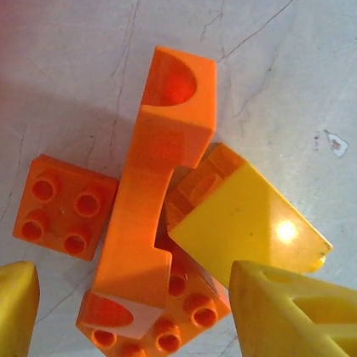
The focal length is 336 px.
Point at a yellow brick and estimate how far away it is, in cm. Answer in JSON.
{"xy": [246, 221], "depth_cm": 9.7}
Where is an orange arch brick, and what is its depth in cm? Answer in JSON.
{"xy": [153, 195], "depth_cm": 9.1}
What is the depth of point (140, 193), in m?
0.09
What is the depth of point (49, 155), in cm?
12.7
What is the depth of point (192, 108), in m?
0.08
